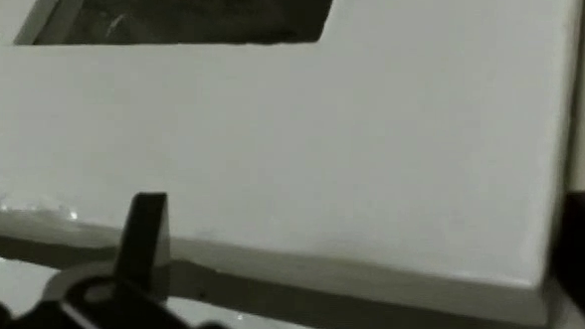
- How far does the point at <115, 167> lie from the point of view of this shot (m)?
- About 0.197 m
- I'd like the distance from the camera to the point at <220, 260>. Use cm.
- About 18.2 cm
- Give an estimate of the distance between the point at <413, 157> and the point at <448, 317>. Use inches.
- About 1.5 in
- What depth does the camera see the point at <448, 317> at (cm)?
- About 17.4 cm
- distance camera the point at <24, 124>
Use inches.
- About 8.5 in
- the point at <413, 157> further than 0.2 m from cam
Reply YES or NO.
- NO
